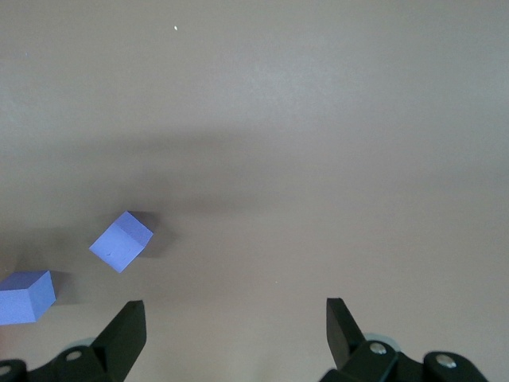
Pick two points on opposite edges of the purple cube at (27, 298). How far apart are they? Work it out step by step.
Physical size ≈ 8.4 cm
Edge pixels: (26, 271), (28, 322)
Size in the image = √((28 - 26)² + (322 - 271)²) = 51 px
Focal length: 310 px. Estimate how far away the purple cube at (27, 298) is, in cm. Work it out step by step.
Distance from the camera = focal length × physical size / size in the image = 310 × 8.4 / 51 = 51.1 cm
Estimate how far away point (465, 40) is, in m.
0.487
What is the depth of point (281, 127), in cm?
50.0
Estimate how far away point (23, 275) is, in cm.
51.4
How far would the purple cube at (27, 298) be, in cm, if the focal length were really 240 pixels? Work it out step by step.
Distance from the camera = focal length × physical size / size in the image = 240 × 8.4 / 51 = 39.5 cm
